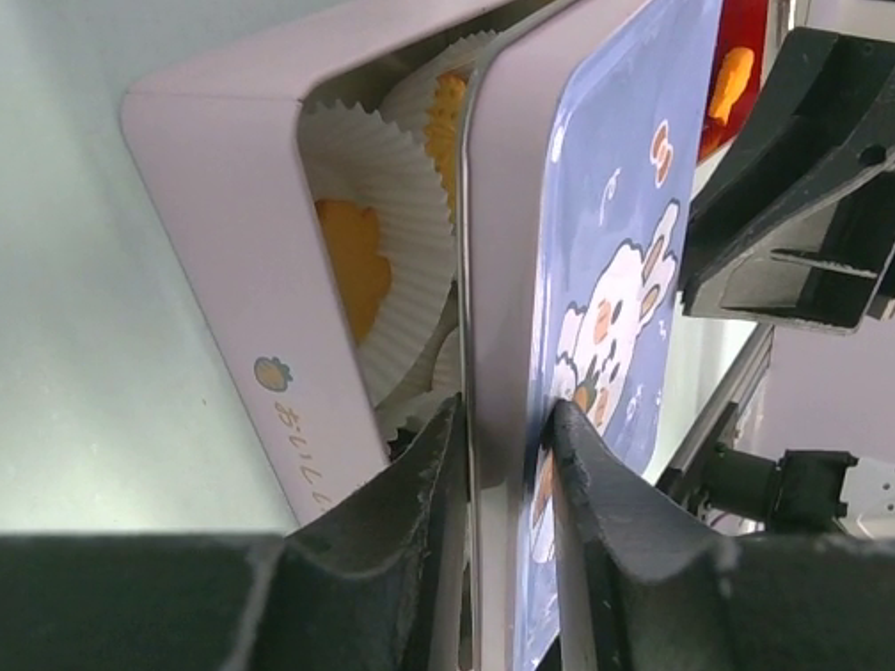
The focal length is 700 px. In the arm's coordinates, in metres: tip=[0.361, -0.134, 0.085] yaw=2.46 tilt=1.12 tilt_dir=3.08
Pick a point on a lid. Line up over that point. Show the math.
Lid: at (579, 135)
Spot straight below the gripper: (270, 349)
Offset right in the picture ≈ -0.010 m, after correcting for the viewing angle (in raw pixels, the point is right of the landing spot)
Offset up in the picture ≈ 0.058 m
Picture right, in the arm's axes = (cos(yaw), sin(yaw)) = (cos(2.46), sin(2.46)) = (-0.777, 0.630)
Picture up, in the arm's axes = (-sin(yaw), cos(yaw)) = (-0.630, -0.777)
Move = offset right × picture right + offset up × picture up = -0.010 × (-0.777, 0.630) + 0.058 × (-0.630, -0.777) = (-0.029, -0.051) m
New position = tip + move = (0.361, -0.134) + (-0.029, -0.051) = (0.332, -0.185) m
Length of the move = √((-0.029)² + (-0.051)²) = 0.059 m
Already lined up (within 0.02 m)? 0.059 ≥ 0.02, so no
